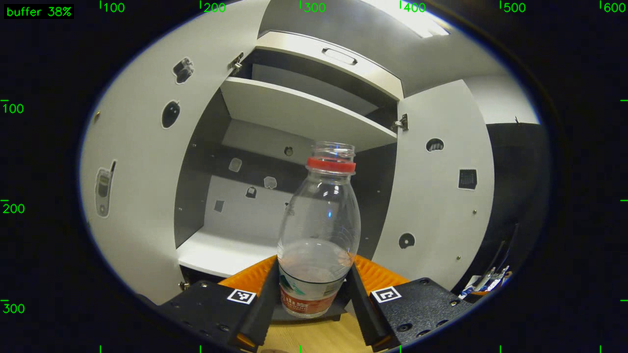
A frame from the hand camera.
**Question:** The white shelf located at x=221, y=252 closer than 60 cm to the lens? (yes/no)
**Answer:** yes

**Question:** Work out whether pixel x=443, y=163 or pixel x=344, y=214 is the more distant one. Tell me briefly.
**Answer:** Farther: pixel x=443, y=163

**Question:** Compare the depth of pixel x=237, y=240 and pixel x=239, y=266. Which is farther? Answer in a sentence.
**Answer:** It would be pixel x=237, y=240.

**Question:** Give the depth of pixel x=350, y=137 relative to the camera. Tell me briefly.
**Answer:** Close to 47.4 cm.

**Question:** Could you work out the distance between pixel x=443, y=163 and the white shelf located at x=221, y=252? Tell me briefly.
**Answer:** Estimated: 56.5 cm.

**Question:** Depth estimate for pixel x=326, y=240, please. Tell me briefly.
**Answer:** Estimated at 8.5 cm.

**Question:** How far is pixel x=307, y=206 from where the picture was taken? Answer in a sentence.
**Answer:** I'd say 9.0 cm.

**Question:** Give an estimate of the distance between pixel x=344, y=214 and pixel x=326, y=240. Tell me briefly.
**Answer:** Roughly 2.1 cm in a straight line.

